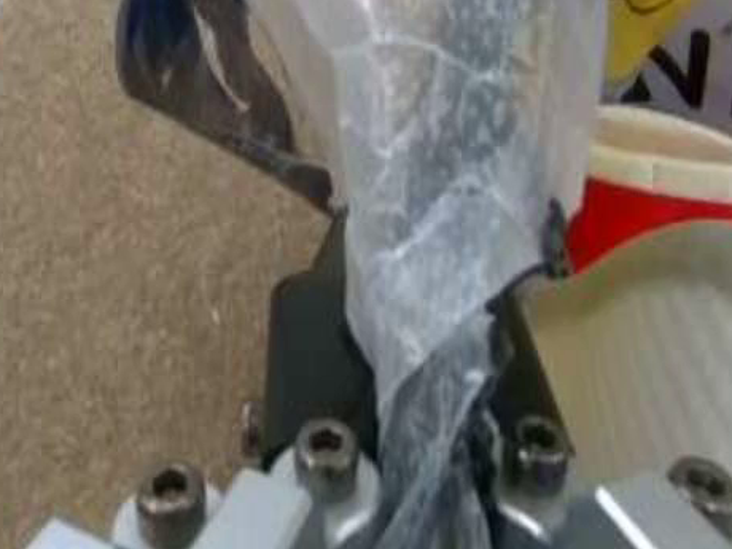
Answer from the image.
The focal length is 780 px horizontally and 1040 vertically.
Please report the distance between the lens and point (123,194).
A: 3556mm B: 357mm C: 769mm D: 1653mm
Answer:
B
Please report the distance between the lens and point (237,293).
A: 168mm B: 38mm C: 80mm D: 354mm
Answer:
D
Please report the distance between the lens and point (48,59).
A: 372mm B: 627mm C: 220mm
Answer:
A
Please report the distance between the lens and point (307,21).
A: 157mm B: 107mm
Answer:
B
Please report the distance between the lens and point (88,384).
A: 324mm B: 40mm C: 81mm D: 162mm
Answer:
A
Please report the distance between the lens and point (215,327).
A: 35mm B: 346mm C: 161mm D: 75mm
Answer:
B
